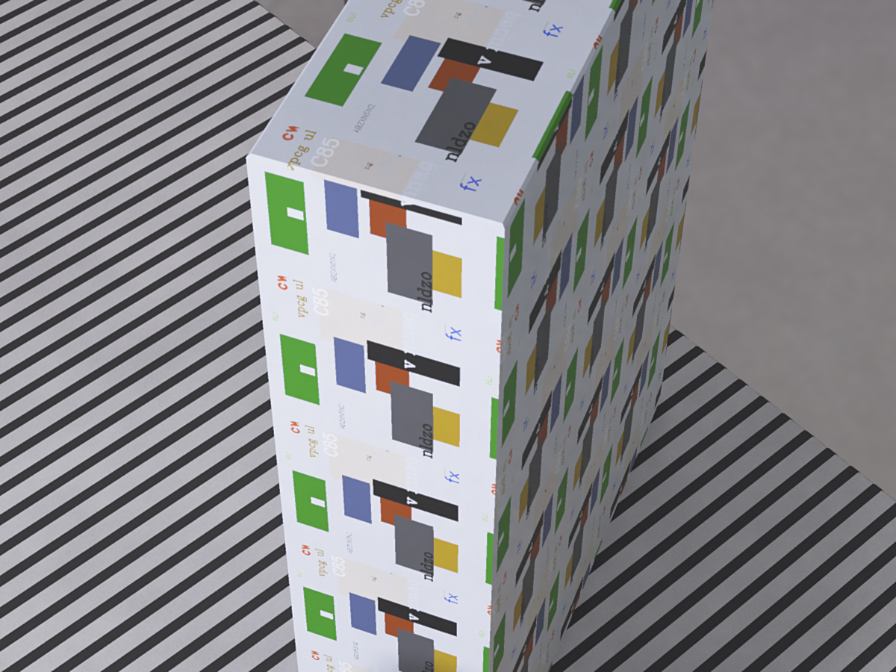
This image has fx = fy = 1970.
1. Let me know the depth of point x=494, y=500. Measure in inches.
19.3
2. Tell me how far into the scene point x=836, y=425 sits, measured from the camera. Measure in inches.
62.7
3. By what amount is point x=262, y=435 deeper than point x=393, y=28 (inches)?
10.8
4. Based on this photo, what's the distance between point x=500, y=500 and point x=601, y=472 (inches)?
6.2
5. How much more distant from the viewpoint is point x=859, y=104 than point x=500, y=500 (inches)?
53.0
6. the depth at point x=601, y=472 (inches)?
25.6
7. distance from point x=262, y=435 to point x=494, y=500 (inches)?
10.0
